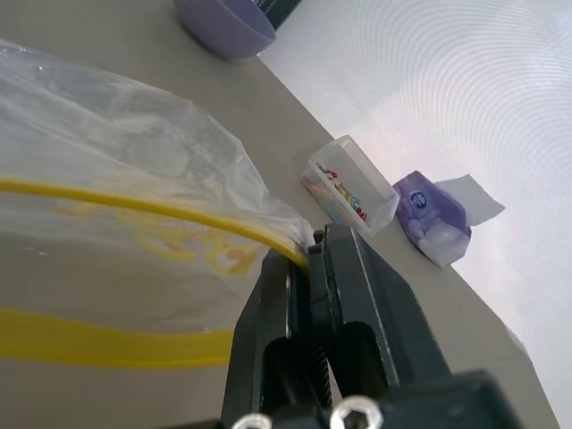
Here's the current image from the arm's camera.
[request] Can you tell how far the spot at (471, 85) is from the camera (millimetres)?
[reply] 673 mm
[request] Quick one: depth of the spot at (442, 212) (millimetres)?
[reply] 510 mm
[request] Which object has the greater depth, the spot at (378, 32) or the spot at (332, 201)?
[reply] the spot at (378, 32)
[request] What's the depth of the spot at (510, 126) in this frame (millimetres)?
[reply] 675 mm
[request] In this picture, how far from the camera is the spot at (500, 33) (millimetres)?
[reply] 625 mm
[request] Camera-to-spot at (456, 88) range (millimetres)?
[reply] 683 mm
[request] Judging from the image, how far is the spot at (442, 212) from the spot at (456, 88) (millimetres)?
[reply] 317 mm
